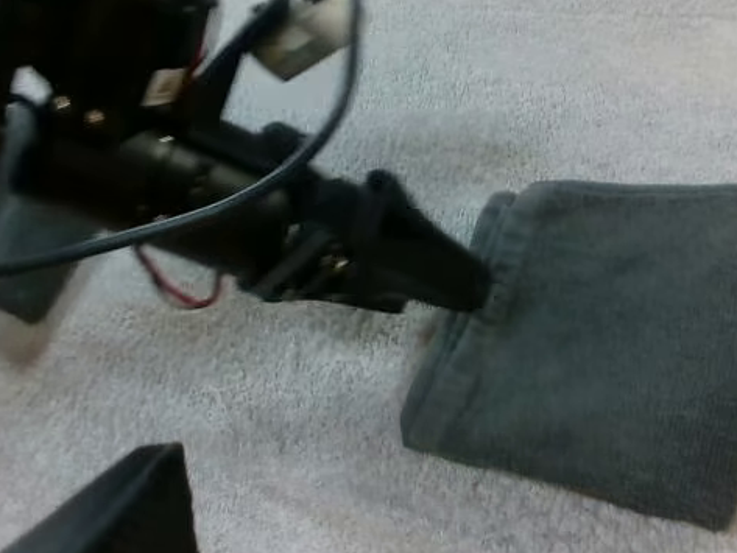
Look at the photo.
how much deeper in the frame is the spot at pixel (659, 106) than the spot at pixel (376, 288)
7.7 cm
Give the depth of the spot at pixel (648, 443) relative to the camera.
39.6 cm
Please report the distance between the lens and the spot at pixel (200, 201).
36.8 cm
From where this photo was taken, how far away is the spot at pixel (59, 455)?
52.0 cm
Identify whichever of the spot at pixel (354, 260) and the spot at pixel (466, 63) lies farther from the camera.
the spot at pixel (466, 63)
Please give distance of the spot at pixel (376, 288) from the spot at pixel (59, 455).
22.3 cm
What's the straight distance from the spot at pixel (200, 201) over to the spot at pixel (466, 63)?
23.8 cm
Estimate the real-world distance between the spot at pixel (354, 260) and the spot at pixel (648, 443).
14.6 cm
